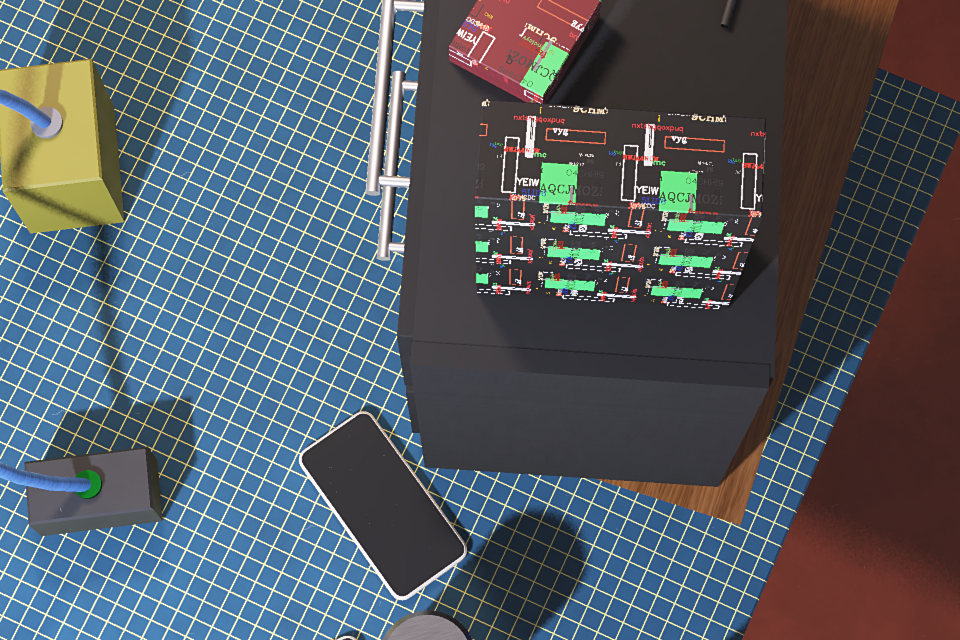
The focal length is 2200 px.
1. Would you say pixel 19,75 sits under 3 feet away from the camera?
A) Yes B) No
B
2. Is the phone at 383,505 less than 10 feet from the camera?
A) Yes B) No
A
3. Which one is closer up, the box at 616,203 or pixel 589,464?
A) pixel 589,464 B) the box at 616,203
B
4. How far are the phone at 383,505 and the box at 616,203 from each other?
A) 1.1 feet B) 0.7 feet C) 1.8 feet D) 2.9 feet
C
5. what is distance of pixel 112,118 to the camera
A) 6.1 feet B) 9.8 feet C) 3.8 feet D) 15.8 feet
A
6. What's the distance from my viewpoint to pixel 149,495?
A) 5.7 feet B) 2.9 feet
A
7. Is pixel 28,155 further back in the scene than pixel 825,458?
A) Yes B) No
B
